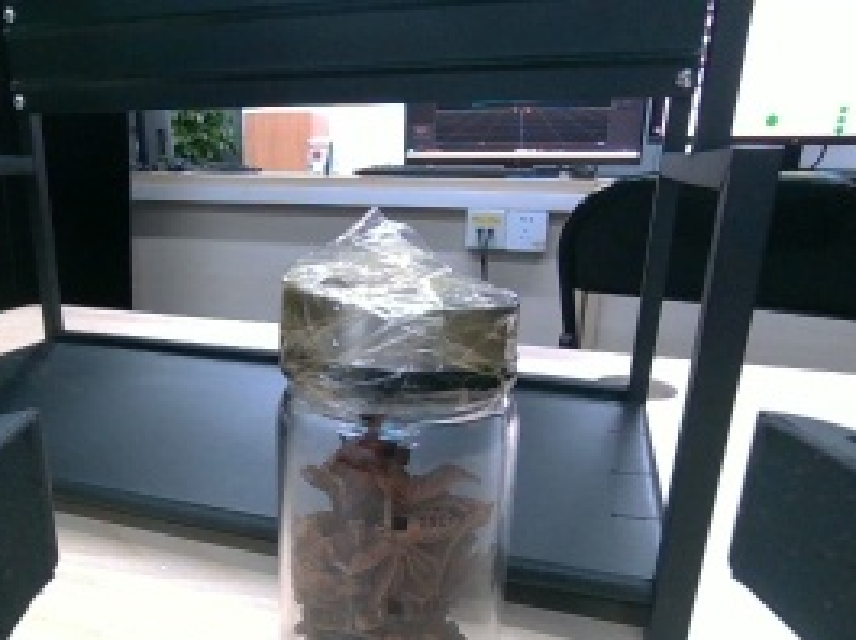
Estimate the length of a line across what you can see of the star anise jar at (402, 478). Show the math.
True size: about 6.3 cm
Opposite edges: (282, 476), (512, 480)
Apparent size = sqrt((512 - 282)^2 + (480 - 476)^2) = 230 px
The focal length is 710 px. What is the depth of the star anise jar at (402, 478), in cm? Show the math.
Distance from the camera = focal length * true size / apparent size = 710 * 6.3 / 230 = 19.4 cm
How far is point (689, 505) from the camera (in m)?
0.22
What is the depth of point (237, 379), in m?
0.51
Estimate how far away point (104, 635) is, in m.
0.25
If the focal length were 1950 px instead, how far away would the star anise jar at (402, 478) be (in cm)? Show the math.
Distance from the camera = focal length * true size / apparent size = 1950 * 6.3 / 230 = 53.4 cm
